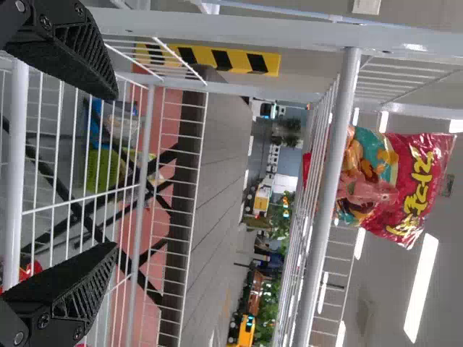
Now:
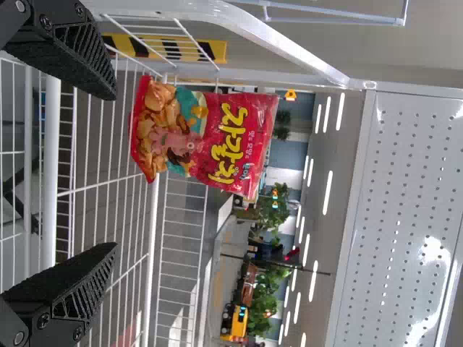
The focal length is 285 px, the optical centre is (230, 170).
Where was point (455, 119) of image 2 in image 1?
out of view
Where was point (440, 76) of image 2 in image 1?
[457, 89]
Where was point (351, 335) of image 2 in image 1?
out of view
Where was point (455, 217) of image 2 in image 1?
out of view
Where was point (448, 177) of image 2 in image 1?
out of view
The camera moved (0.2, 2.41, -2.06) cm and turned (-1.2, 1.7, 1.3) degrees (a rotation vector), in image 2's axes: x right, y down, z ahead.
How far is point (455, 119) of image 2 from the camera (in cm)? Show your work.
In image 1: out of view, so can't triangulate
Depth by eye ≈ 43.6 cm
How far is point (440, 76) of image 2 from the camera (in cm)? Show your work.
In image 1: (457, 89)
Lens distortion: small
With the camera's turn undone = (457, 89) rotated by (1.2, -1.7, -1.3) degrees = (443, 79)
Shift in x = 443 - 440 = 3 px, too small to triangulate
Depth by eye ≈ 140.8 cm
